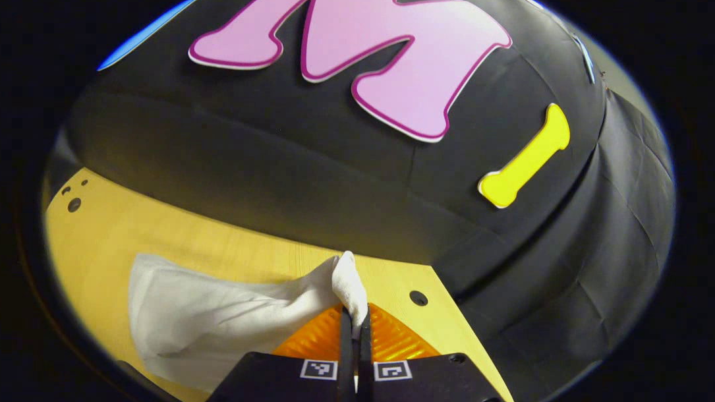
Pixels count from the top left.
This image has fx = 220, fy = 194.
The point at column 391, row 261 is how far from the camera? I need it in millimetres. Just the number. 502
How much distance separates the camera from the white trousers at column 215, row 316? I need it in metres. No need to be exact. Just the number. 0.16
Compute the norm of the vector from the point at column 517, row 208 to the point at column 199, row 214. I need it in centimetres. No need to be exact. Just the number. 73
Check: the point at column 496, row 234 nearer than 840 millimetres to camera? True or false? True.
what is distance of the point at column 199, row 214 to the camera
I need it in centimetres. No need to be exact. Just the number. 31
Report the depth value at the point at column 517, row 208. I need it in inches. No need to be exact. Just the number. 17
